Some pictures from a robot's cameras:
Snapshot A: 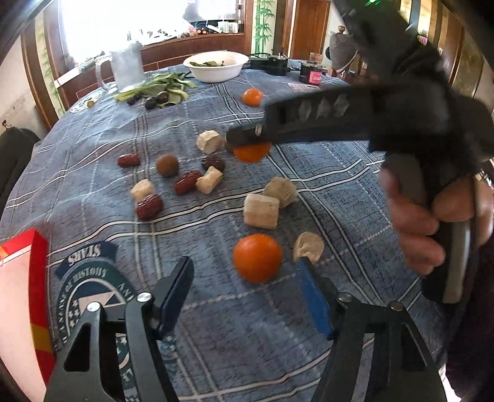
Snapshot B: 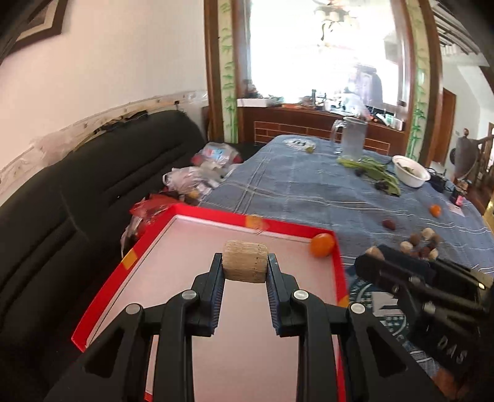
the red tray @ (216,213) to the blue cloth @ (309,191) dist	8.4 in
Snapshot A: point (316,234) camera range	6.2 in
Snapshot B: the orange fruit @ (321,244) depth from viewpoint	9.3 in
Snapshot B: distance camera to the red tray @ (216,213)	11.5 in
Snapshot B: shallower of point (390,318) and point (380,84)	point (390,318)
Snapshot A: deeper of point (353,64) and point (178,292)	point (353,64)
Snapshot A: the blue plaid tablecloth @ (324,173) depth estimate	7.8 in
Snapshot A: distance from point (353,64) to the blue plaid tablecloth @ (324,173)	133.7 in
